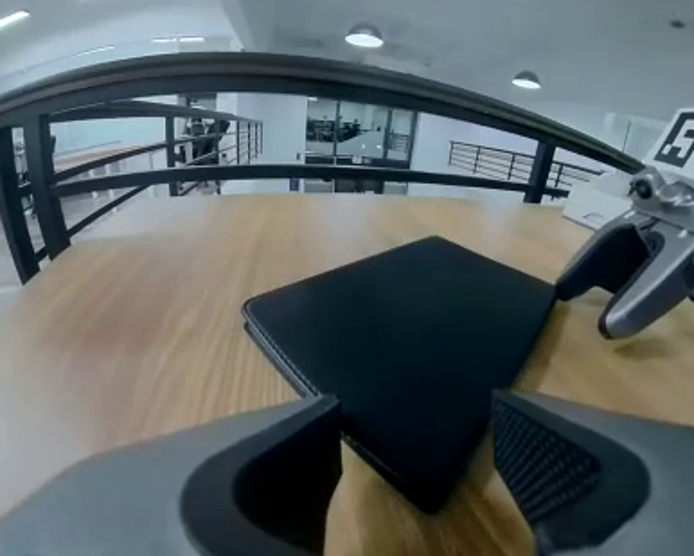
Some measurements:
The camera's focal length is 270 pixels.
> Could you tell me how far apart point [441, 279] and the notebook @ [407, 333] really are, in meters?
About 0.053 meters, straight-line.
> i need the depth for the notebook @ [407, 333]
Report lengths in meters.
Roughly 0.133 meters from the viewpoint.
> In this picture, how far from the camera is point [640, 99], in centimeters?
It's about 249.1 centimeters away.
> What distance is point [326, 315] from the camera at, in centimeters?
The depth is 14.3 centimeters.
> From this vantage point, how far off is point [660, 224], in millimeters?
The camera is 118 millimeters from point [660, 224].
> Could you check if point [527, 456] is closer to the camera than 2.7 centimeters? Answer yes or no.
No
